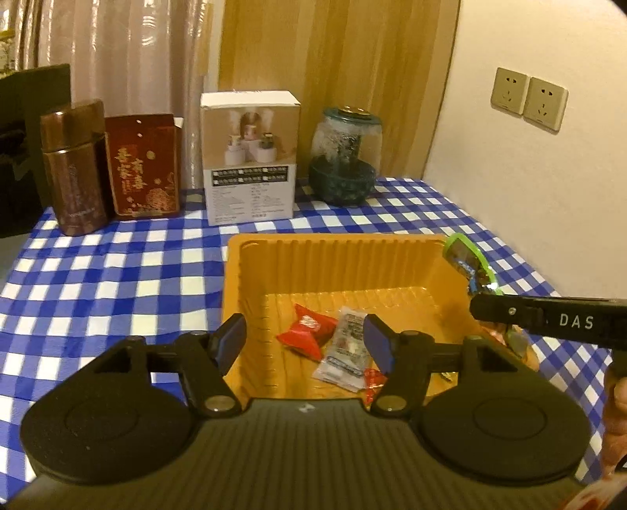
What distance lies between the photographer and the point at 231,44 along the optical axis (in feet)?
1.27

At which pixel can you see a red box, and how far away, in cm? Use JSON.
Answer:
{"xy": [145, 165], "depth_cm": 36.3}

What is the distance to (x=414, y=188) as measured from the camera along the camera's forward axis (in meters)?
0.65

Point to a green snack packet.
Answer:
(466,265)

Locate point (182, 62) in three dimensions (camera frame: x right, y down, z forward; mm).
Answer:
(-530, -796, 986)

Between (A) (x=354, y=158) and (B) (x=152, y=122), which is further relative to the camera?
(A) (x=354, y=158)

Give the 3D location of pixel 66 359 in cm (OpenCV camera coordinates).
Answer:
(-23.8, 10.9, 20.0)

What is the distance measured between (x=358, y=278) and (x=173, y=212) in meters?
0.30

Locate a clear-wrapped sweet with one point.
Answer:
(345, 353)

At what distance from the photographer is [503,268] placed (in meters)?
0.43

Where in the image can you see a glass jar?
(347, 157)

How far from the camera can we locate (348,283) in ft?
1.12

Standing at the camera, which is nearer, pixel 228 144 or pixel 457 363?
pixel 457 363

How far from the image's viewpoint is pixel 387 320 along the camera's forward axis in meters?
0.31

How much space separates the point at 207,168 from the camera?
1.224 ft

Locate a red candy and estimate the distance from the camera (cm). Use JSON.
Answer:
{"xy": [306, 330], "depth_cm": 25.6}

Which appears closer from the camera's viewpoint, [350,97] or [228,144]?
[228,144]

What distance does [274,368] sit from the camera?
0.819ft

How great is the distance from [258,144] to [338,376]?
0.30m

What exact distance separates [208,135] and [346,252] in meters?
0.23

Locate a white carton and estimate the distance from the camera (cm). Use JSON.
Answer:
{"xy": [251, 157], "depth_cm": 38.3}

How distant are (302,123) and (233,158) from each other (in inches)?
8.01

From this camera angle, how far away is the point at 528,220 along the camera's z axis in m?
0.44
